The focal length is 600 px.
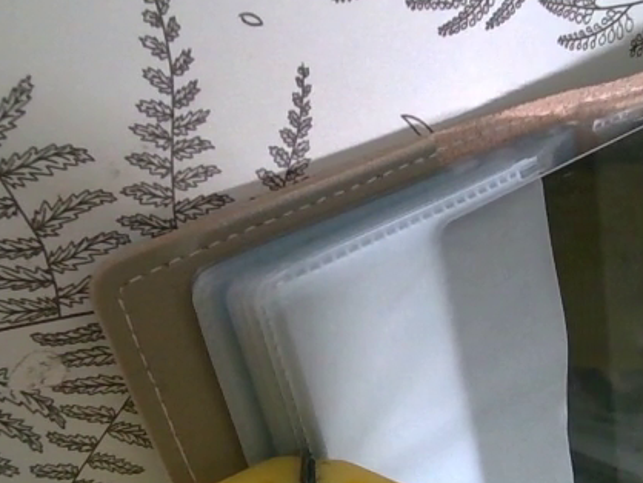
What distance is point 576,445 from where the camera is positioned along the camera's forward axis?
123mm

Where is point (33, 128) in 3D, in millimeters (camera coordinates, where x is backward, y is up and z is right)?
(-74, 14, -36)

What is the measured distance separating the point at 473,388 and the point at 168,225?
5.8 cm

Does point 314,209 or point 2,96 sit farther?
point 314,209

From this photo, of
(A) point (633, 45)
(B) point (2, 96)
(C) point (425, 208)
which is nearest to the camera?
(B) point (2, 96)

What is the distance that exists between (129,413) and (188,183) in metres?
0.036

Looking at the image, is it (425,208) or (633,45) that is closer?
(425,208)

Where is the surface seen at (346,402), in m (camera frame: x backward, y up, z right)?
(-0.091, -0.025, 0.004)

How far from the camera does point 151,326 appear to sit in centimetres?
8.5

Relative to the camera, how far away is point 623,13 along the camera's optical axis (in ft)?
0.372

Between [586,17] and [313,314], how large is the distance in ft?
0.241

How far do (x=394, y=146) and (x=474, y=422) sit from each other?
5.0 cm

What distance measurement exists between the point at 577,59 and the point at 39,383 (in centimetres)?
10.5

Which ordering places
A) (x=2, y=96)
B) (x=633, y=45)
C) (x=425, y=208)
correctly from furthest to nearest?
(x=633, y=45) > (x=425, y=208) > (x=2, y=96)

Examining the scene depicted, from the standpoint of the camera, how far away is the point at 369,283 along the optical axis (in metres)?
0.089

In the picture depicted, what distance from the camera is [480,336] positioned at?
102 mm

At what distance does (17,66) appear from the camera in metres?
0.072

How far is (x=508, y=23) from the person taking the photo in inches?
4.03

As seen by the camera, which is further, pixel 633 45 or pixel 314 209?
pixel 633 45

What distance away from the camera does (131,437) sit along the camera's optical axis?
9.0 cm

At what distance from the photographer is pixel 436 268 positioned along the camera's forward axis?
95mm

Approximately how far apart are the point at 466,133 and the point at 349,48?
26 millimetres

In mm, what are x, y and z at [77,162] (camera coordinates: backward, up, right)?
(-77, 10, -32)
